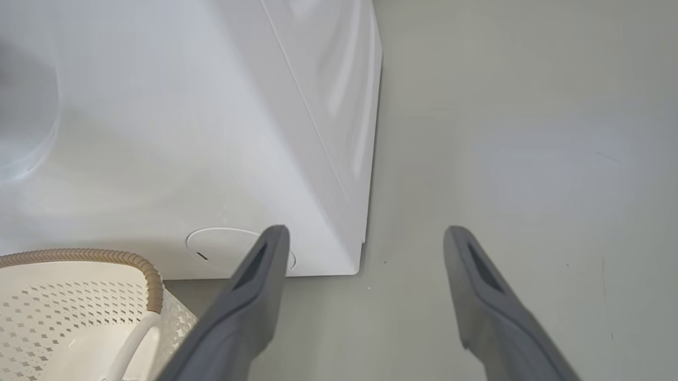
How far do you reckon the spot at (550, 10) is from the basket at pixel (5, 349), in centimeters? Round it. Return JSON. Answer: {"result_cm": 86}
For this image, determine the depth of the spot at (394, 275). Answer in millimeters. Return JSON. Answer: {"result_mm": 422}
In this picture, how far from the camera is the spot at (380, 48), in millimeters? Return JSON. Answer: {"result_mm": 615}
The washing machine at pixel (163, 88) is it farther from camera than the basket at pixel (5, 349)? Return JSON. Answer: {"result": false}
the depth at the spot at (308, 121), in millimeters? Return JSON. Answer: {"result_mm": 292}
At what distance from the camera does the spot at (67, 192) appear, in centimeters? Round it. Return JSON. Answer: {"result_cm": 33}
